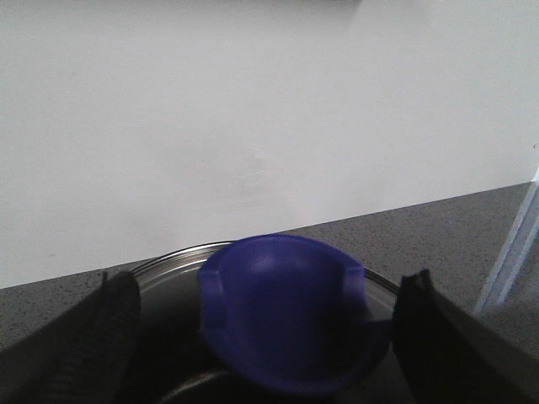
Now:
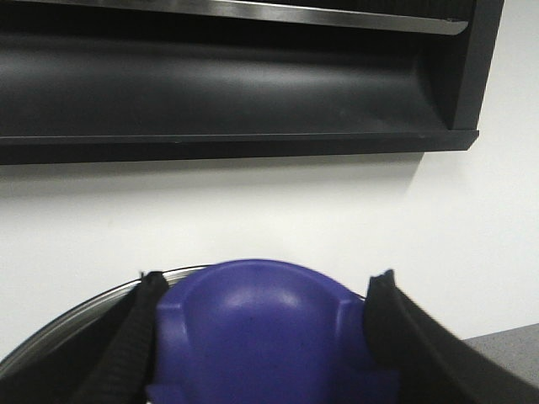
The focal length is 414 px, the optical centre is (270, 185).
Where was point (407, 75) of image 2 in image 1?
out of view
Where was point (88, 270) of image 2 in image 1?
out of view
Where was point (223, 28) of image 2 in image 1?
out of view
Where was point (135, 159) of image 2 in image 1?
out of view
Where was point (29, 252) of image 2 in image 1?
out of view
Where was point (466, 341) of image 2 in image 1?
[401, 208]
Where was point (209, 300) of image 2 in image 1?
moved
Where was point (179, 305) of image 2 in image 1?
moved
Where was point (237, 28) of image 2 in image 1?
out of view
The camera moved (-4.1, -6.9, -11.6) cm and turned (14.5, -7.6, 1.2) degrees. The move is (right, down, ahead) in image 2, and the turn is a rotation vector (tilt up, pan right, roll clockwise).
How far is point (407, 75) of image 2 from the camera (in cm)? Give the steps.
Same point in image 1: out of view, so can't triangulate
Depth by eye ≈ 45.6 cm
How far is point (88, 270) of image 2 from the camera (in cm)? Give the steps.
Same point in image 1: out of view, so can't triangulate
Depth by eye ≈ 41.3 cm
